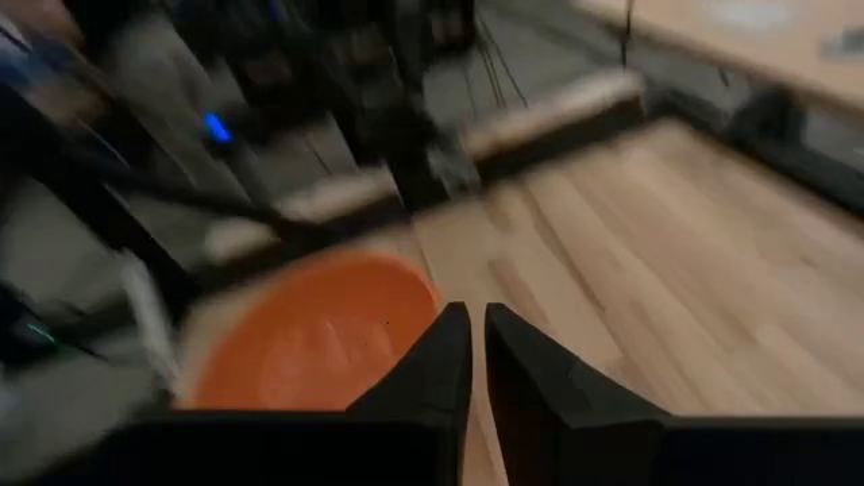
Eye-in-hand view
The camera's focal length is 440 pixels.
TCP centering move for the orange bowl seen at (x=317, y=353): Left: 4.8 inches, down: 7.3 inches
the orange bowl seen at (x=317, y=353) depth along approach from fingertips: 10.0 inches
